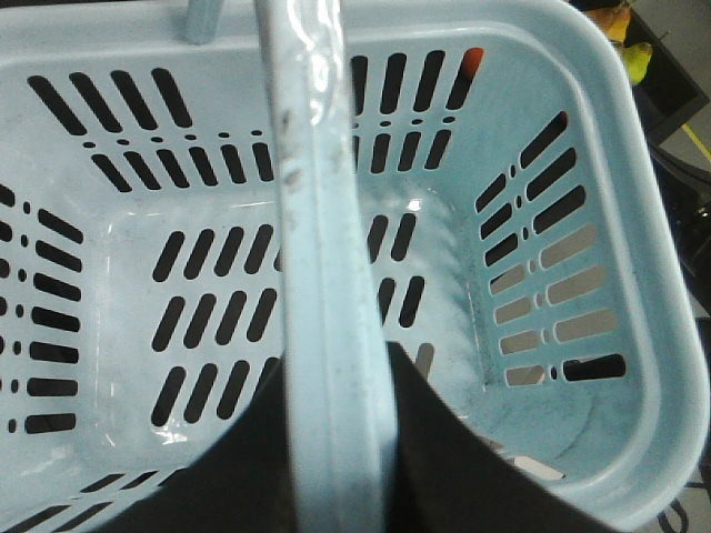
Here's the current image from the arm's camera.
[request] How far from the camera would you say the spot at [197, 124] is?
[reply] Approx. 0.272 m.
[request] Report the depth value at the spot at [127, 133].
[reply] Approx. 0.275 m.
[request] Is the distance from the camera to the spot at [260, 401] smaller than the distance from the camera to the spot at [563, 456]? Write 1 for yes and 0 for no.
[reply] 1
